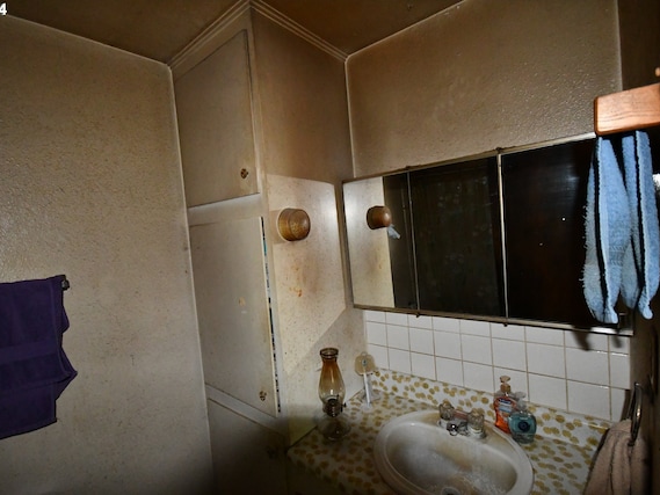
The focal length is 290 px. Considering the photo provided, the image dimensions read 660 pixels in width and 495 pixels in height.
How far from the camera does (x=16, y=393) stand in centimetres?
87

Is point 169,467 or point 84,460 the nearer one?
point 84,460

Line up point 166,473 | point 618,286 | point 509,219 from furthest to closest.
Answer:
point 166,473 → point 509,219 → point 618,286

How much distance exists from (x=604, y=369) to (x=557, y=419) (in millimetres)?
216

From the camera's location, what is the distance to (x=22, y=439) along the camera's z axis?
0.90 metres

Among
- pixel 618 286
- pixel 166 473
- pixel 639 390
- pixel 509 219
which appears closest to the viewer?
pixel 618 286

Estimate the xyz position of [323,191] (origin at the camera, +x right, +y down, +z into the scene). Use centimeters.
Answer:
(-3, -22, 118)

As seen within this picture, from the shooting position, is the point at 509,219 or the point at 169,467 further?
the point at 169,467

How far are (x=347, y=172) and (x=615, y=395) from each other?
1162 millimetres

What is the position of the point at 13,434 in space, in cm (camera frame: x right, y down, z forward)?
(-95, 56, 86)

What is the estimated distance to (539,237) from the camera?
93 cm

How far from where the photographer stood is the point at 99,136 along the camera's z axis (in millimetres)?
1062

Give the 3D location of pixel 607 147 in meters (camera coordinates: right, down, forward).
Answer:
(0.44, -0.16, 0.48)

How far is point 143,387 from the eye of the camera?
3.74 ft

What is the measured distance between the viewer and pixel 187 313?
1272mm

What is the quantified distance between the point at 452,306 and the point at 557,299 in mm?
311

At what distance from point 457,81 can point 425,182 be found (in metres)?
0.36

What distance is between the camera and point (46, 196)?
954mm

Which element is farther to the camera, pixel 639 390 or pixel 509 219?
pixel 509 219

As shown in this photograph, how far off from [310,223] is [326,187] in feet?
0.68

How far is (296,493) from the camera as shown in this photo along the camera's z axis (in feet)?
3.21

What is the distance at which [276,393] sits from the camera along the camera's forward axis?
3.26 feet

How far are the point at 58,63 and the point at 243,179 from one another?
739 millimetres
